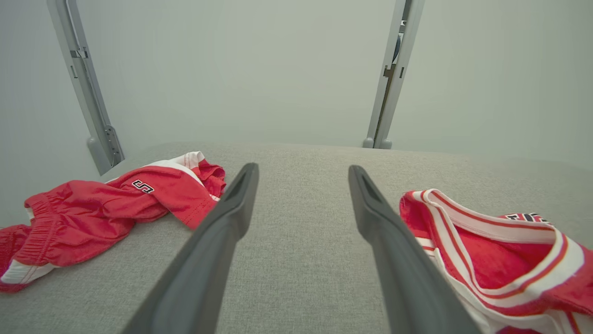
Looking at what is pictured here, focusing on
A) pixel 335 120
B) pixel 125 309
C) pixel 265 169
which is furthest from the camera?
pixel 335 120

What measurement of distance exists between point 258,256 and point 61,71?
2.535 ft

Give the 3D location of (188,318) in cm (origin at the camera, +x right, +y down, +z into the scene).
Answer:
(-2.5, 3.6, 5.0)

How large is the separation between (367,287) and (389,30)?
2.464 feet

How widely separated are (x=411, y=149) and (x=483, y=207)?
608 mm

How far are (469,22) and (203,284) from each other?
95.6cm

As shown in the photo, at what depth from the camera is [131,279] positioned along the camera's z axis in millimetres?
208

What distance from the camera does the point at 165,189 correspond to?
0.260 metres

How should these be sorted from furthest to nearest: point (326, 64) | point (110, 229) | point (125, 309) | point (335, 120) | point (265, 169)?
point (335, 120) > point (326, 64) > point (265, 169) > point (110, 229) > point (125, 309)

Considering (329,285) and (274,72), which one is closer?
(329,285)

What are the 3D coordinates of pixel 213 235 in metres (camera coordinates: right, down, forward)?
(-0.025, 0.023, 0.067)

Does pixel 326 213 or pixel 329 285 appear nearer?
pixel 329 285

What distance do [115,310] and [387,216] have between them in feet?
0.796

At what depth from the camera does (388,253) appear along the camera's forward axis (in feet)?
0.227

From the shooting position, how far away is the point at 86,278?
0.675 feet

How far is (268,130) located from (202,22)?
0.399 m

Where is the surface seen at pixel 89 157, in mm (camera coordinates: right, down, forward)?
(-662, -6, 698)

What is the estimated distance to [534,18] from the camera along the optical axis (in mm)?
661

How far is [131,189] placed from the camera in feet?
0.824

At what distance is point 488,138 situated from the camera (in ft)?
2.823

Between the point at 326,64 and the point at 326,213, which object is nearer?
the point at 326,213

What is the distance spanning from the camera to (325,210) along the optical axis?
11.72 inches

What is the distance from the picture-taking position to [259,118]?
830 mm
